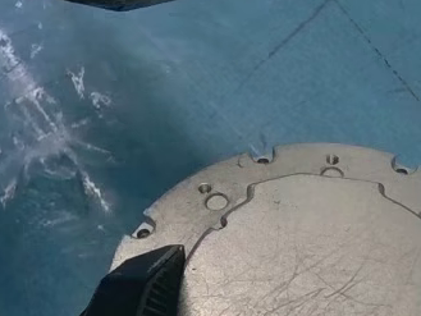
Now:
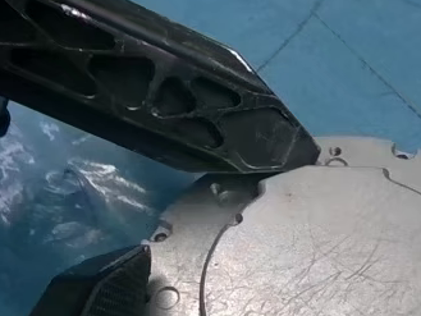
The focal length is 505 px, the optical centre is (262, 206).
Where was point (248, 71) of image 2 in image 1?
moved
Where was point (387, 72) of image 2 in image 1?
[402, 66]
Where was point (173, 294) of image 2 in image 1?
hidden
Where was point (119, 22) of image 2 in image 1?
moved
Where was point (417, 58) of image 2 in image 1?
out of view
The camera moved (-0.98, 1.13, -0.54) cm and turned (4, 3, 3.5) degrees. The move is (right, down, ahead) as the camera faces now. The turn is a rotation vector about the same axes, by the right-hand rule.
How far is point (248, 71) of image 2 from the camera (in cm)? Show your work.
In image 1: it moved, so can't triangulate
Depth by eye ~ 10.7 cm
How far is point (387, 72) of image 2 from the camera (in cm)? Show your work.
In image 1: (402, 66)
Lens distortion: small
Corrected for the turn = (402, 66) rotated by (-4, -3, -3.5) degrees = (364, 98)
Parallax in y = 98 - 72 = 26 px
Pixels from centre = 98 - 206 = -108 px
Depth = (focal length * move down - pixels from centre * move ahead) / parallax = (505 * 1.13 - (-108) * (-0.54)) / 26 = (570.65 - 58.32) / 26 = 512.33 / 26 = 19.7 cm
